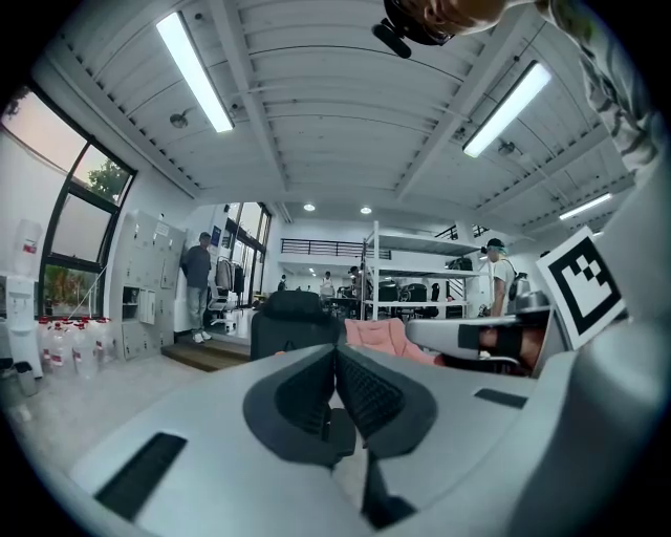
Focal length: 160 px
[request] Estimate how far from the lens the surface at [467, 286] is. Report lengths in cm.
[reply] Around 240.0 cm.
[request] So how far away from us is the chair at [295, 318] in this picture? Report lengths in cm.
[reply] The depth is 86.1 cm.
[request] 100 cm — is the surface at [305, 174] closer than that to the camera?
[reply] Nope.
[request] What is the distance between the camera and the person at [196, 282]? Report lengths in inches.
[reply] Maybe 78.4 in.
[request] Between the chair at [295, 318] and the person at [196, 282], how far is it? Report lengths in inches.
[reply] 87.3 in
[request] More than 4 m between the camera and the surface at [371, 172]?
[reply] Nope.
